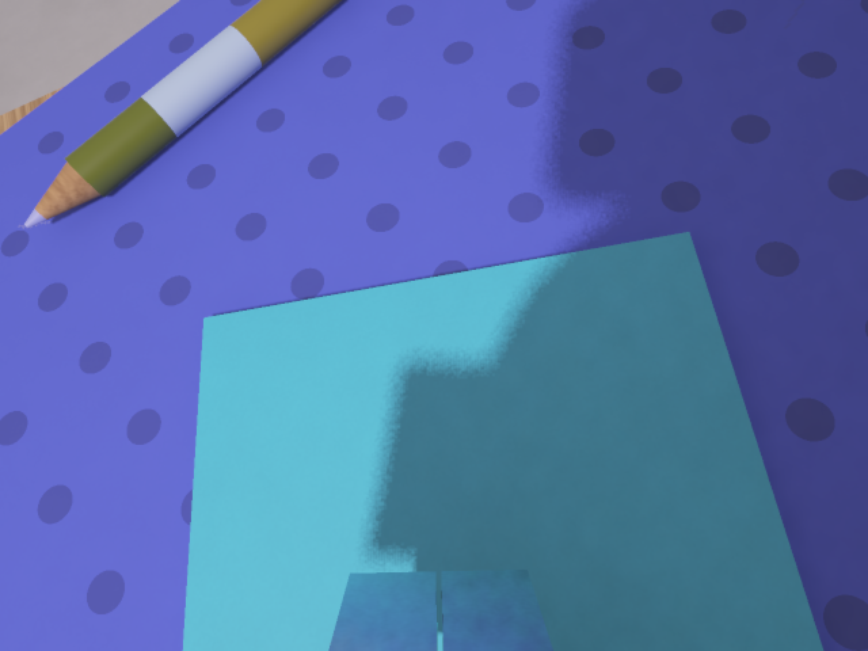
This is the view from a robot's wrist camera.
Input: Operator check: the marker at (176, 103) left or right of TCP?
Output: The answer is left.
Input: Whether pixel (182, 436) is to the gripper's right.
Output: no
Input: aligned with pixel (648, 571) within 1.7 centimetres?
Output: no
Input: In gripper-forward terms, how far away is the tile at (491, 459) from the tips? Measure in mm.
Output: I'd say 25 millimetres.
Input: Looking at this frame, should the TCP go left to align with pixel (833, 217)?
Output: no
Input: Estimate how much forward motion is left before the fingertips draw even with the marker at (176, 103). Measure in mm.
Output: Looks like 73 millimetres.
